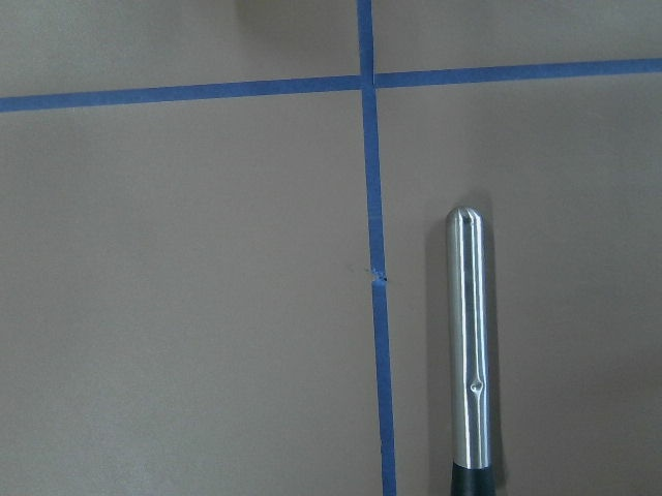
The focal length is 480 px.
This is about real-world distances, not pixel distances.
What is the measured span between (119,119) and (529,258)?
303 mm

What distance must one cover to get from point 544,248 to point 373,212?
0.12 m

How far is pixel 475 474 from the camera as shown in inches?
12.90

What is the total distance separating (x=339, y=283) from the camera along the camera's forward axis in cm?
34.0

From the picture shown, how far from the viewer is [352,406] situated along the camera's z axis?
344 mm

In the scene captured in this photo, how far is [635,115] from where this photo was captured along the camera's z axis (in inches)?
13.04

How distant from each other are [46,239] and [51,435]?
0.469 ft

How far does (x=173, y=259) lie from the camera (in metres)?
0.34

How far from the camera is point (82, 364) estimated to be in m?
0.34

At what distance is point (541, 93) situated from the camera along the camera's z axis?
33.1 cm

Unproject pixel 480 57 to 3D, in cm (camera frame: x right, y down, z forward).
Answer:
(10.2, -13.3, 33.1)

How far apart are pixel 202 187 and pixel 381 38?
161 mm

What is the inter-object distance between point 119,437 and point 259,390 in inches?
4.24

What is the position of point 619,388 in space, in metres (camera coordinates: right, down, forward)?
(0.205, 0.098, 0.342)

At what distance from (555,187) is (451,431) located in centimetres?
18.6

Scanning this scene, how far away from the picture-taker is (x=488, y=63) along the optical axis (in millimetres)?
331

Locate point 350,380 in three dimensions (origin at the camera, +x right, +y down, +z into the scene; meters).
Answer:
(0.013, 0.093, 0.343)

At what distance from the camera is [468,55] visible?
0.33 metres
